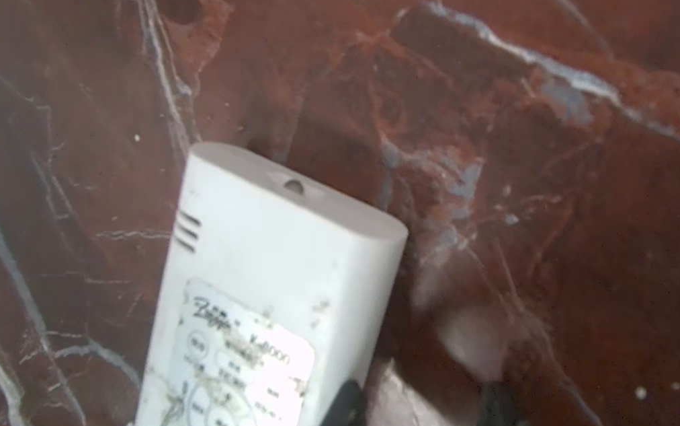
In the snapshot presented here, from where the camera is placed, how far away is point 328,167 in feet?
0.37

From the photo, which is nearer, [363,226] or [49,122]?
[363,226]

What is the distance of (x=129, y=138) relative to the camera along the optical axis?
14.4cm

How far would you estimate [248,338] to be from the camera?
0.11 m

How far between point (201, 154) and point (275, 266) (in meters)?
0.03

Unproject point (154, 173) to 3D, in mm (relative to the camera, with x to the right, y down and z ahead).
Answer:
(-51, -12, 141)

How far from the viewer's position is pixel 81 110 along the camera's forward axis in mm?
152

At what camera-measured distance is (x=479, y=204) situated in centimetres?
9.4

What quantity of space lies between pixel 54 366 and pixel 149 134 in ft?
0.29

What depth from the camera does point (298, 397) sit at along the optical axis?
0.10 m

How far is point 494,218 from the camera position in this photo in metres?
0.09

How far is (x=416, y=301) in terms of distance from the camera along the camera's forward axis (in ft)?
0.35

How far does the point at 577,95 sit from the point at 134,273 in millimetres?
133

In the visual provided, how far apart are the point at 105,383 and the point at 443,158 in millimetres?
131

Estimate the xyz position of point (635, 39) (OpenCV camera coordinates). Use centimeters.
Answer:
(5.5, -3.0, 7.3)

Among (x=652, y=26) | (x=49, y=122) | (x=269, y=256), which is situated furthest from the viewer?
(x=49, y=122)

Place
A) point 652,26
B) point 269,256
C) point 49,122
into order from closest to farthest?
1. point 652,26
2. point 269,256
3. point 49,122

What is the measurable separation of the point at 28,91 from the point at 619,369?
185mm

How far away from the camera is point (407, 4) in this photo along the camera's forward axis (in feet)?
0.31

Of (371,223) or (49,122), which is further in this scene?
(49,122)

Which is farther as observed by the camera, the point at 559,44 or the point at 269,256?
the point at 269,256

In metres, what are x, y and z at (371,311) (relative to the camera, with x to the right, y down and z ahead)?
(0.007, 0.019, 0.099)

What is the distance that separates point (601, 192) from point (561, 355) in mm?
33
